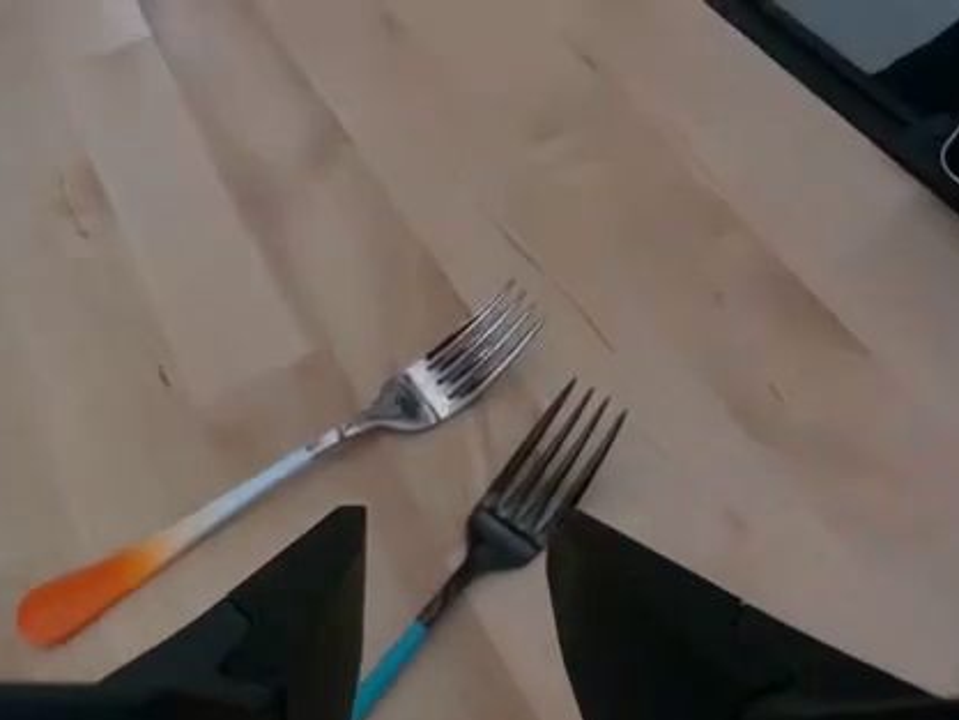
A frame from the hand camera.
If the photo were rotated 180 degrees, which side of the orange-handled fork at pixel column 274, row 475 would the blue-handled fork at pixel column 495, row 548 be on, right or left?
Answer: Left
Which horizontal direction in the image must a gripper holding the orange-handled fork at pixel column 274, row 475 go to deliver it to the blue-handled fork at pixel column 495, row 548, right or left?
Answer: Right
